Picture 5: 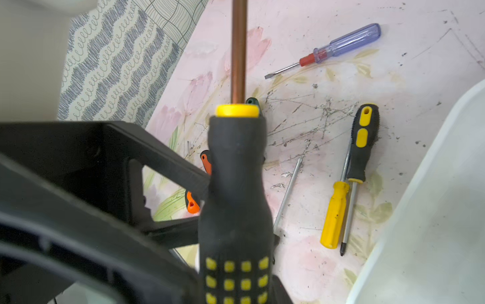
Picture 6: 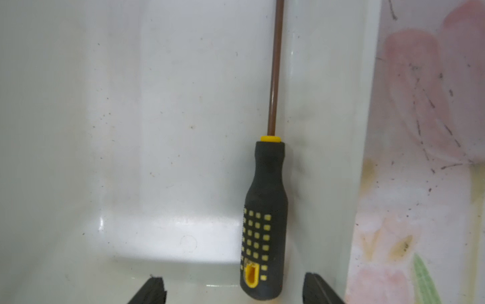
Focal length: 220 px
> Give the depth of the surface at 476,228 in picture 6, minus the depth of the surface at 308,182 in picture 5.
-125 millimetres
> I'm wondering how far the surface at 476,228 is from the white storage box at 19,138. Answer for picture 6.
287 millimetres
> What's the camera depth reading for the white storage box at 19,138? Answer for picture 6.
100 millimetres
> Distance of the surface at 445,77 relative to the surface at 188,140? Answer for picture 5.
403 millimetres
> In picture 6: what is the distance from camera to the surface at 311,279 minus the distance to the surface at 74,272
-40 millimetres
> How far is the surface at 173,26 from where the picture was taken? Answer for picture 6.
146 millimetres
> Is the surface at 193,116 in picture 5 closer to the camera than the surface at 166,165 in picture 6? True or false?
False
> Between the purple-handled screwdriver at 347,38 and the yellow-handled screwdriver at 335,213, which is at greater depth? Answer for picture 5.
The purple-handled screwdriver
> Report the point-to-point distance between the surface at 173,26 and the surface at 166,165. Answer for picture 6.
86 millimetres
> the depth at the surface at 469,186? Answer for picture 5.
205 millimetres
